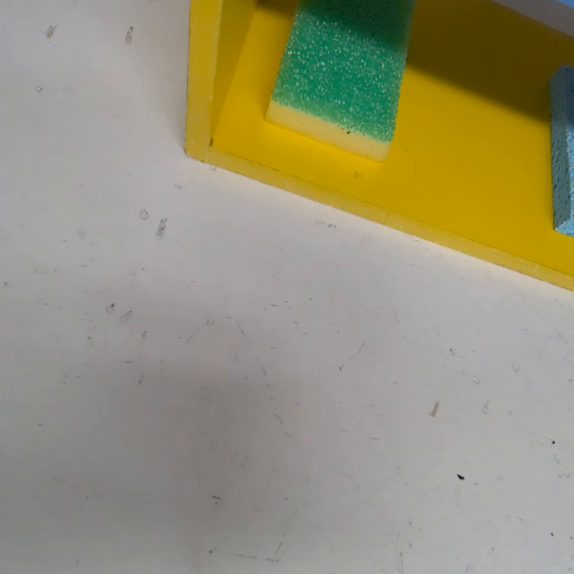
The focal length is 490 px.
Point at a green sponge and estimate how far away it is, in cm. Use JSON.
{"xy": [336, 94], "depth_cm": 25.5}
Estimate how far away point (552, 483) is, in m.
0.245
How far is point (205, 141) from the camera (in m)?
0.244
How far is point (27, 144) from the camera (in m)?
0.236
